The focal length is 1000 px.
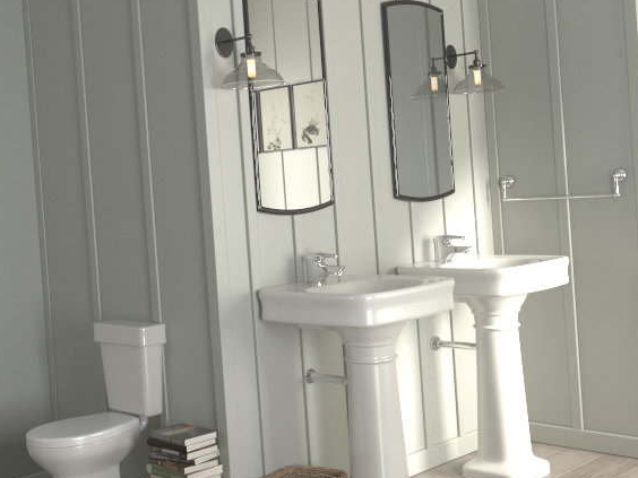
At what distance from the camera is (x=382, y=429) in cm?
359

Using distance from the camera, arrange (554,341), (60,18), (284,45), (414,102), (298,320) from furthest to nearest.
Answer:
(554,341) > (414,102) > (60,18) > (284,45) > (298,320)

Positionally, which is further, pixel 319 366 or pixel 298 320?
pixel 319 366

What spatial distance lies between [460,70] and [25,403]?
2474 millimetres

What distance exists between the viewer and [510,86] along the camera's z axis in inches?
186

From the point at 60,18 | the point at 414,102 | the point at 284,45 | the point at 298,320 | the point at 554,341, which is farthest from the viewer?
the point at 554,341

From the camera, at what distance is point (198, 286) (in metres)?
3.64

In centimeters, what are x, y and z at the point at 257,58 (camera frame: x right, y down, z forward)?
(-22, -63, 348)

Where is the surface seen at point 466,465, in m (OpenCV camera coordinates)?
(0.61, 0.94, 4.29)

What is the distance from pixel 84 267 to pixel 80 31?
980 mm

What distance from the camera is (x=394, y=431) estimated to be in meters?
3.62

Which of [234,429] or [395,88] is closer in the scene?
[234,429]

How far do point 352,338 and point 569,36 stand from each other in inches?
72.3

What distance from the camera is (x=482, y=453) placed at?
4.26m

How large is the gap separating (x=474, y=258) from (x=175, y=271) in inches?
57.7

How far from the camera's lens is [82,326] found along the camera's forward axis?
4.18 meters

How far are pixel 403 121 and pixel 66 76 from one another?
1447 millimetres

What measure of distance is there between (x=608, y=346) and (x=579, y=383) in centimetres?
23

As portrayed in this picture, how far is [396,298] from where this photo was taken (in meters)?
3.41

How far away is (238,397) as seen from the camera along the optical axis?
143 inches

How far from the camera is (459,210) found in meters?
4.65

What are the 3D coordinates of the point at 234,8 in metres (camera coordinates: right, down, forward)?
(-0.31, -0.84, 3.61)

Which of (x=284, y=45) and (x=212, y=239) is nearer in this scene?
(x=212, y=239)
